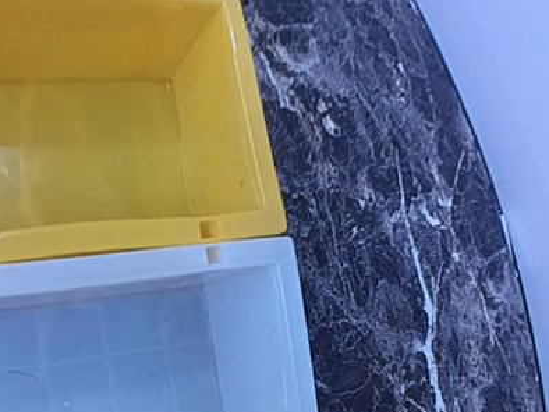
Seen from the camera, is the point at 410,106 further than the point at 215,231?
Yes

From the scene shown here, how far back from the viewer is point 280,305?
0.603 ft

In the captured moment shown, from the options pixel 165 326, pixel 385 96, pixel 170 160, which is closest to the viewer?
pixel 165 326

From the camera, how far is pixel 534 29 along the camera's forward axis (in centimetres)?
37.0

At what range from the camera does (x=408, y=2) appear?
425 mm

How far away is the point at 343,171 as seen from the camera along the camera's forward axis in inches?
12.62

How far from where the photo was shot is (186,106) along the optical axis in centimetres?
25.2

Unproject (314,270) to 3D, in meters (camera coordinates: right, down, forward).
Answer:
(0.024, 0.039, 0.288)

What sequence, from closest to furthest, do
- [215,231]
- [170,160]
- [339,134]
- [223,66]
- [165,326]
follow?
[215,231] → [223,66] → [165,326] → [170,160] → [339,134]

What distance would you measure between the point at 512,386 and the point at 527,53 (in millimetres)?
292

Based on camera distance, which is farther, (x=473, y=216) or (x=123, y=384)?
(x=473, y=216)

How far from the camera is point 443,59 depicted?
0.451 metres

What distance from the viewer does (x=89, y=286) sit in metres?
0.149

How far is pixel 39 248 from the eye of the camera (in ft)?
0.466

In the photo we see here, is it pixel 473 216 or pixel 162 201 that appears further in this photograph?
pixel 473 216

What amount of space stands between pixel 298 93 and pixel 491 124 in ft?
0.731

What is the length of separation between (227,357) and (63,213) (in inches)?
4.30

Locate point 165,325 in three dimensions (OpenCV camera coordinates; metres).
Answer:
(-0.055, 0.060, 0.232)

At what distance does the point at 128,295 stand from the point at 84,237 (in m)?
0.084

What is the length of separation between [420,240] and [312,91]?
13.2 centimetres

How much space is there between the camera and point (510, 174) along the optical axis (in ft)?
1.391

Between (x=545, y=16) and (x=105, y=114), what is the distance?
370 mm

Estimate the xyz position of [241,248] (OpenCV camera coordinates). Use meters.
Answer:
(-0.012, 0.016, 0.180)
